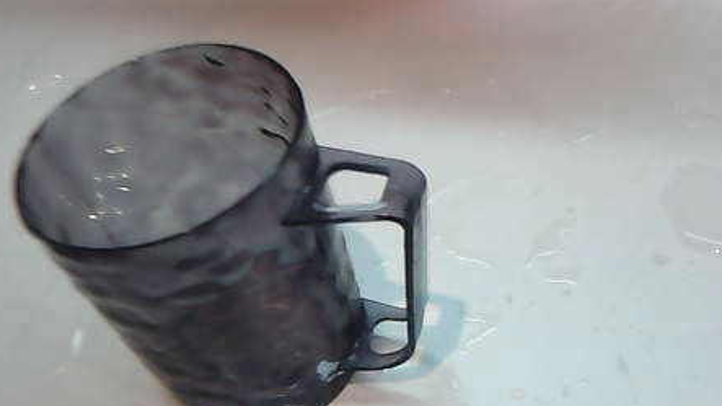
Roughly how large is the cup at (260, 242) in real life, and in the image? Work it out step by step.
Real span ≈ 11.7 cm
Edge pixels: (111, 71), (371, 369)
Span in pixels = sqrt((371 - 111)^2 + (369 - 71)^2) = 395 px
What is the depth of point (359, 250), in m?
0.283
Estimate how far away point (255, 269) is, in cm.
18.2
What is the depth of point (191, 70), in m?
0.211
